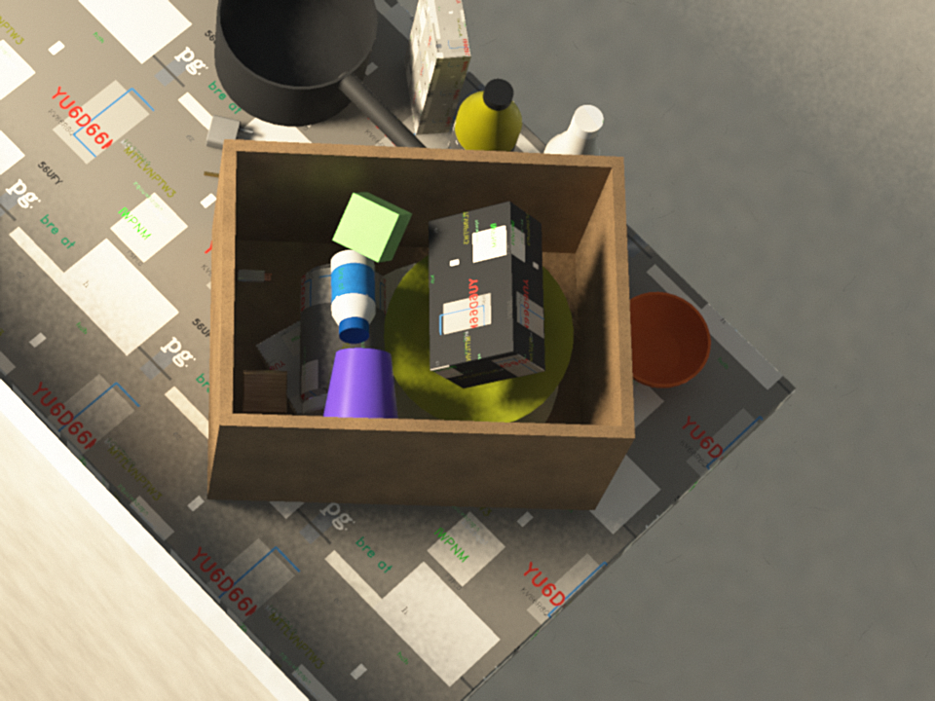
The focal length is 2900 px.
Question: Estimate the distance between the camera and the bottle at pixel (353,295).
(1) 7.9 m
(2) 2.8 m
(3) 4.7 m
Answer: (2)

Question: Where along the depth axis is the cube at pixel (372,227), counting from the camera?
(1) 2.9 m
(2) 1.7 m
Answer: (1)

Question: For the log: distance between the plug at pixel (253,276) and the bottle at pixel (353,295)?
(1) 0.1 m
(2) 0.2 m
Answer: (2)

